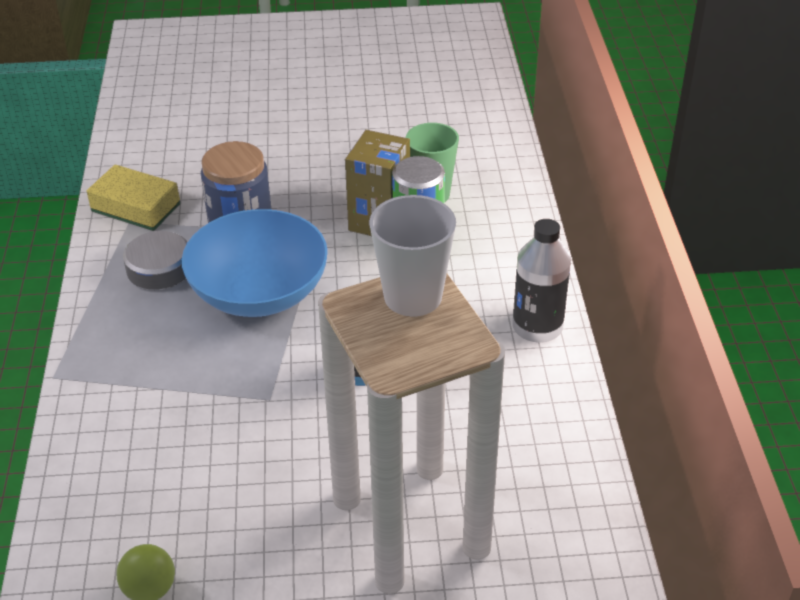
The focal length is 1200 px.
Operator: Verify: the ball at <145, 572> has smaller depth from the camera than point <654, 46>.
Robot: Yes
Operator: Verify: the cup at <413, 267> has smaller depth from the camera than the box at <371, 175>.
Robot: Yes
Operator: Verify: point <386, 521> has smaller depth from the camera than the can at <155, 260>.
Robot: Yes
